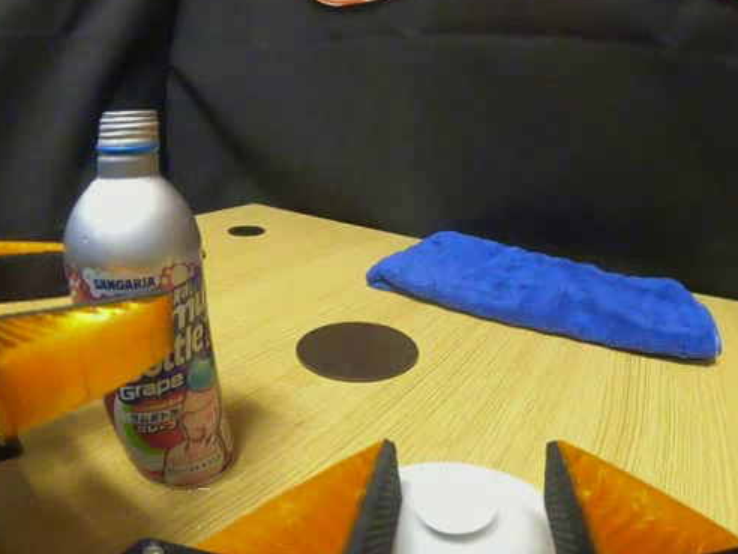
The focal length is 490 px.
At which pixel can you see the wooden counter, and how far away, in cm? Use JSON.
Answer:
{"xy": [644, 443], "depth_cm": 23.9}

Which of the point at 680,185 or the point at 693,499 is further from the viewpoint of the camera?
the point at 680,185

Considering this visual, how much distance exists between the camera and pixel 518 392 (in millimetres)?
308

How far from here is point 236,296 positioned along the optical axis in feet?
1.52

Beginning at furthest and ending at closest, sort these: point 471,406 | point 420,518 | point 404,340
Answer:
point 404,340
point 471,406
point 420,518

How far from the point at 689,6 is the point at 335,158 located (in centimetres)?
50.7

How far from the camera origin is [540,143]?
483 millimetres

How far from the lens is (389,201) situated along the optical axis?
0.64 metres

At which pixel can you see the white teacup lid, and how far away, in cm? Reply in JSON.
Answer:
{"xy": [464, 553], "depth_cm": 11.7}

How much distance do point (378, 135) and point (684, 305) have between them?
44.1 centimetres

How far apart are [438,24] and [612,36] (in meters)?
0.21

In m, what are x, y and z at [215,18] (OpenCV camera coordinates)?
(-0.307, -0.513, 0.723)

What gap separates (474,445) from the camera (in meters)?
0.26

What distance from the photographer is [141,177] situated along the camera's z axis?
0.18m

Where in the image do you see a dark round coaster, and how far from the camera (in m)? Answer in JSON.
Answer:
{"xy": [356, 353], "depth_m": 0.363}

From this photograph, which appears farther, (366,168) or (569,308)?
(366,168)

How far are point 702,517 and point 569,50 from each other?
493mm

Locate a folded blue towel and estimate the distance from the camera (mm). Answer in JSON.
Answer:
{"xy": [554, 296], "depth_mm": 426}

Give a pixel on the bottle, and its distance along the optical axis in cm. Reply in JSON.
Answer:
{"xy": [135, 225], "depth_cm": 17.0}

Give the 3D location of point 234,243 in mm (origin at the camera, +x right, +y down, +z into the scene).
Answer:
(-181, -47, 622)

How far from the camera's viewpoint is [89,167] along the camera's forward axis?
754 millimetres

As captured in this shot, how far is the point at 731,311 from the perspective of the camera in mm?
402
